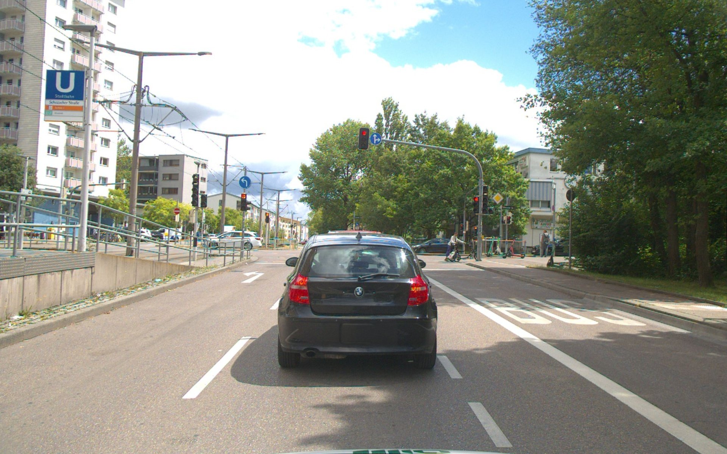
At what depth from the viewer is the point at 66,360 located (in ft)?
22.2

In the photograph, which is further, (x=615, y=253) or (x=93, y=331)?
(x=615, y=253)

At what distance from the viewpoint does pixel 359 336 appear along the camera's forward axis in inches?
239

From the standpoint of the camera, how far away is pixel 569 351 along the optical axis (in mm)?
7776

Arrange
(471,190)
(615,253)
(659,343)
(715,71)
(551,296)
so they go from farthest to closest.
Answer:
(471,190), (615,253), (715,71), (551,296), (659,343)

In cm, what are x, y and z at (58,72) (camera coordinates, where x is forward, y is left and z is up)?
(1128, 574, 266)

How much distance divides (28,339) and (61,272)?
90.1 inches

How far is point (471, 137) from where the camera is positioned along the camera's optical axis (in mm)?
62093

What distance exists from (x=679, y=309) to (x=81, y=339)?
9.93m

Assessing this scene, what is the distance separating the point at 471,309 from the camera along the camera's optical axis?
11796mm

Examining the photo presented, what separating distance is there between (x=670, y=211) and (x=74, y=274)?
18510mm

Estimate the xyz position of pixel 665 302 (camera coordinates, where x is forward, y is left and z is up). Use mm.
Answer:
(12223, -5916, -1516)

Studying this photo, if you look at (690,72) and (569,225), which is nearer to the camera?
(690,72)

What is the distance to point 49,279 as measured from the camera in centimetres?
962

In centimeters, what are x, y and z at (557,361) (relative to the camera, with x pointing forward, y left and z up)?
(711, -219, -153)

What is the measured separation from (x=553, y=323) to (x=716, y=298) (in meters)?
4.99

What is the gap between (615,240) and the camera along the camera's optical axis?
2157 centimetres

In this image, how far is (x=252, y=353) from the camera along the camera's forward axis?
7.34 metres

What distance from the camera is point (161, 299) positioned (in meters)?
12.5

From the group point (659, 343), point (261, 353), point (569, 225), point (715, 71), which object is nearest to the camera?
point (261, 353)

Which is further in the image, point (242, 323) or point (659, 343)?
point (242, 323)

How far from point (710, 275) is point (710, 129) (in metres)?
7.66

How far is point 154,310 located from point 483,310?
6149 millimetres
